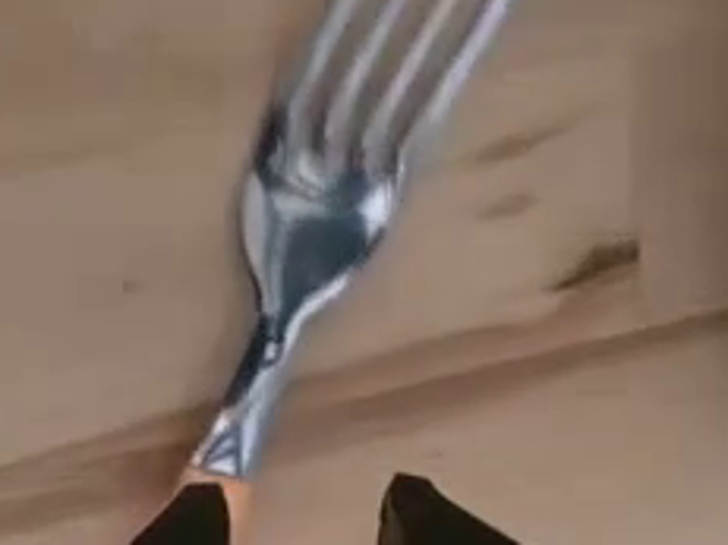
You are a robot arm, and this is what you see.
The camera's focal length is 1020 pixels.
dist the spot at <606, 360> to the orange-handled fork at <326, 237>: 5.3 centimeters
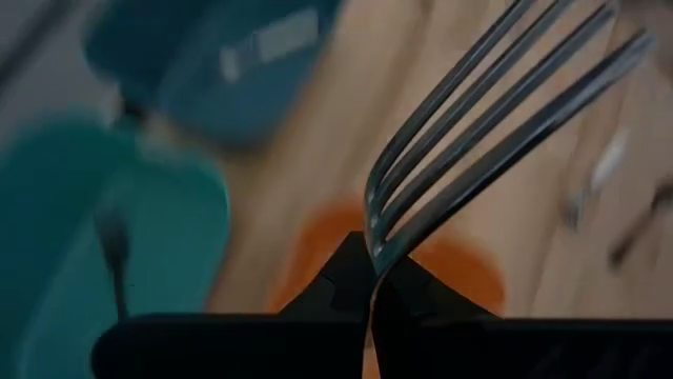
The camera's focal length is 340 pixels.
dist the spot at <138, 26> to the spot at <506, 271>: 49.0 centimeters
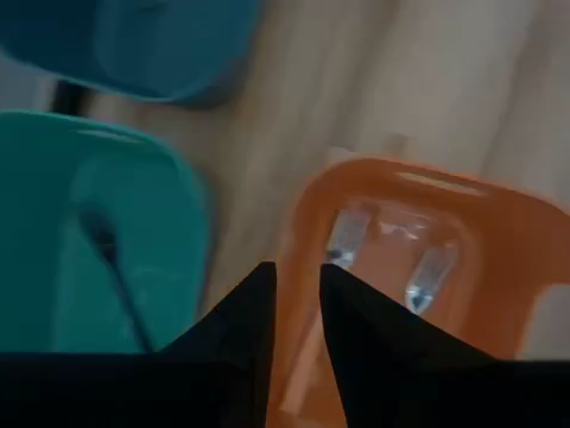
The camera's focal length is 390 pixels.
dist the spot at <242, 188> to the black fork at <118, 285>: 16.2 centimeters
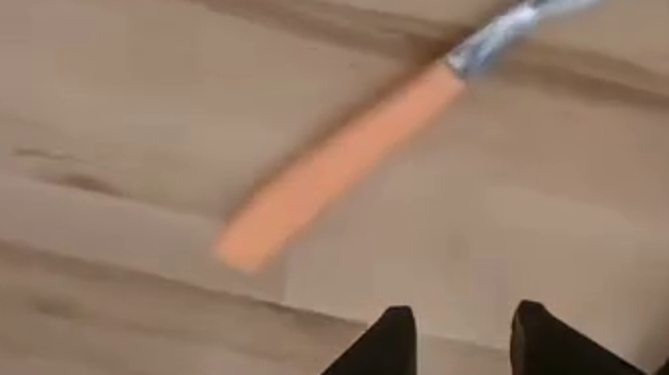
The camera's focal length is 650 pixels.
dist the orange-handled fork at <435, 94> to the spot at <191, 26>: 7.1 centimeters
